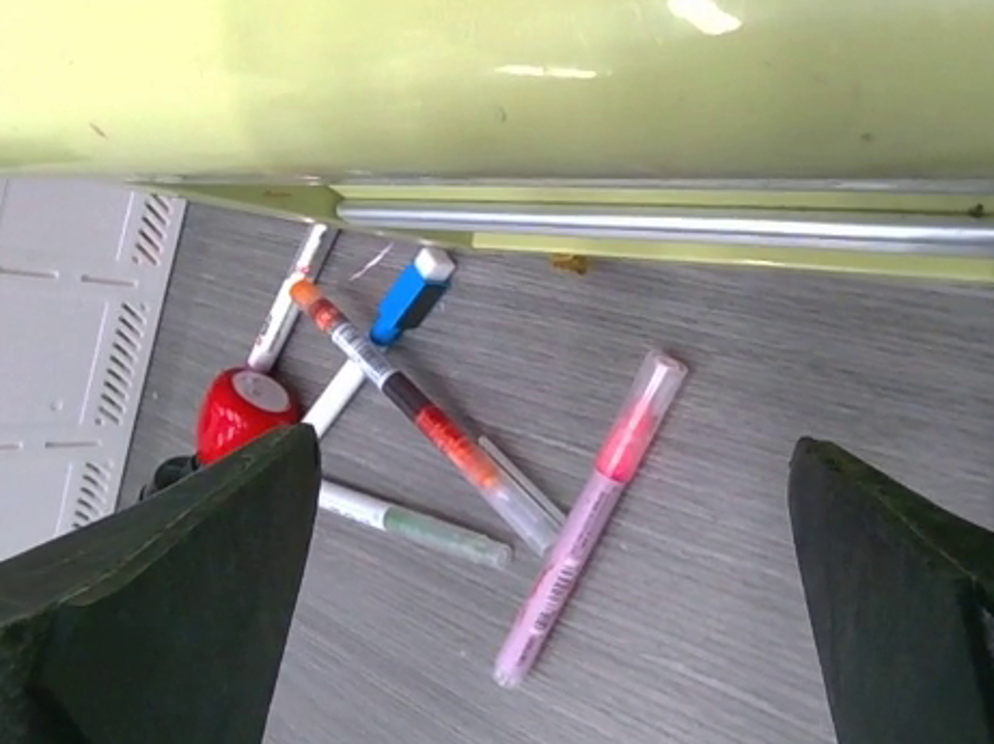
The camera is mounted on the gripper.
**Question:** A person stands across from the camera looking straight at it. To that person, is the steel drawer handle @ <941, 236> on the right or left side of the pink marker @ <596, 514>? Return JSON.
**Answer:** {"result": "left"}

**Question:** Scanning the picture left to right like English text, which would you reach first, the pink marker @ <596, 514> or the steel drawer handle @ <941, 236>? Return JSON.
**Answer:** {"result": "the pink marker"}

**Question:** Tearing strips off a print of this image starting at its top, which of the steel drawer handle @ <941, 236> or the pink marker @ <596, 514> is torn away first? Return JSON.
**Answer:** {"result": "the steel drawer handle"}

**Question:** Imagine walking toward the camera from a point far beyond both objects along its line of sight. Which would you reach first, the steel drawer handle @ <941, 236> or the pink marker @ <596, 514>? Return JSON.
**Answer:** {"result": "the pink marker"}

